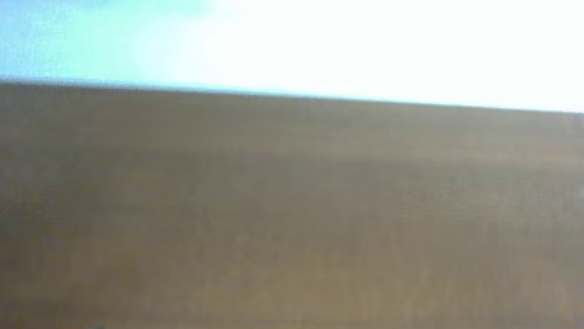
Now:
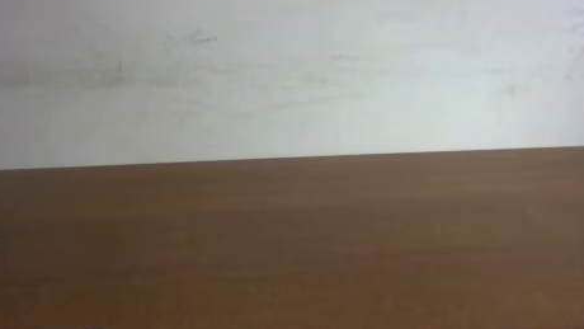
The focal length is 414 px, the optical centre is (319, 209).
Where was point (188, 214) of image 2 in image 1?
[254, 150]
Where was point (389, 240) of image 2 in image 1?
[435, 204]
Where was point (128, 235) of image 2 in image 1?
[202, 168]
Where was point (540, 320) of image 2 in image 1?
[554, 307]
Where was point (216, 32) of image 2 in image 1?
out of view
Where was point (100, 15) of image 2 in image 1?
out of view
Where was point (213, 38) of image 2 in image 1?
out of view
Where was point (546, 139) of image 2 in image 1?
out of view
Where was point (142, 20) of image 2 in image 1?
out of view
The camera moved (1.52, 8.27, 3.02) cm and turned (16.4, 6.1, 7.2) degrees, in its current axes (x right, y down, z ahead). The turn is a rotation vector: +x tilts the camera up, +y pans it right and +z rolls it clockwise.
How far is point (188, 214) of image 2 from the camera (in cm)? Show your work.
Match in image 1: (254, 150)
Lens distortion: small
With the camera's turn undone = (254, 150) rotated by (-16.4, -6.1, -7.2) degrees = (208, 281)
Disparity in y = 281 − 214 = 67 px
Pixels from centre = 281 − 209 = 72 px
Depth = (focal length × move down − pixels from centre × move ahead) / disparity = (414 × 8.27 − 72 × 3.02) / 67 = (3423.78 − 217.44) / 67 = 3206.34 / 67 = 47.9 cm
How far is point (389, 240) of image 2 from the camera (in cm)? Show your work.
Match in image 1: (435, 204)
Lens distortion: small
With the camera's turn undone = (435, 204) rotated by (-16.4, -6.1, -7.2) degrees = (398, 312)
Disparity in y = 312 − 240 = 72 px
Pixels from centre = 312 − 209 = 103 px
Depth = (focal length × move down − pixels from centre × move ahead) / disparity = (414 × 8.27 − 103 × 3.02) / 72 = (3423.78 − 311.06) / 72 = 3112.72 / 72 = 43.2 cm
